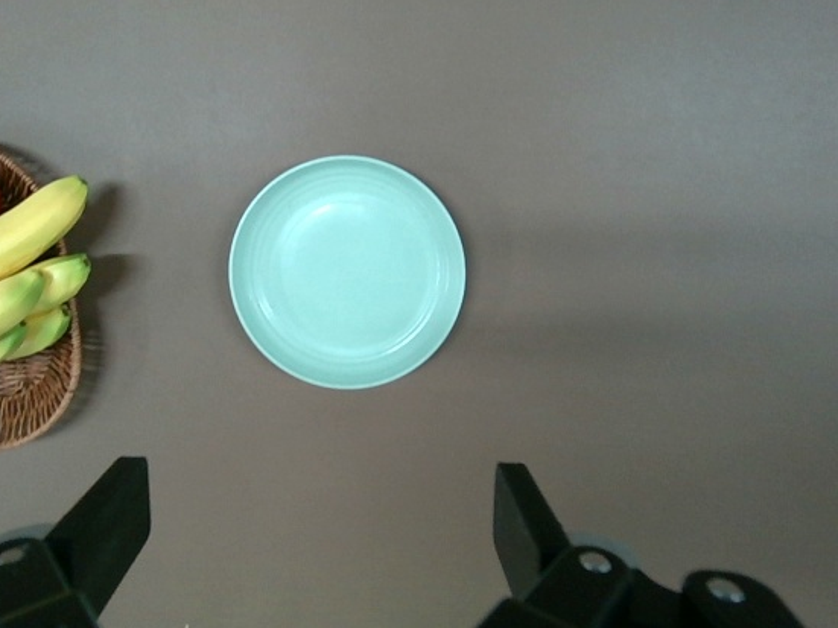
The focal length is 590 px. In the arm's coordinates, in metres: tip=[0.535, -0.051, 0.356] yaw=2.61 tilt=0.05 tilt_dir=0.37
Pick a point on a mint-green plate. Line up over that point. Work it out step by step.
Mint-green plate: at (349, 262)
Where the gripper would land: (361, 290)
Error right in the image ≈ -0.011 m
Error up in the image ≈ 0.025 m
Image right, in the arm's axes = (cos(yaw), sin(yaw)) = (cos(2.61), sin(2.61)) = (-0.862, 0.507)
Image up, in the arm's axes = (-sin(yaw), cos(yaw)) = (-0.507, -0.862)
Move = error right · image right + error up · image up = -0.011 · (-0.862, 0.507) + 0.025 · (-0.507, -0.862) = (-0.003, -0.027) m
Target = tip + move = (0.535, -0.051) + (-0.003, -0.027) = (0.532, -0.078) m
Length of the move = √((-0.003)² + (-0.027)²) = 0.027 m
Already lined up (within 0.02 m)? 0.027 ≥ 0.02, so no
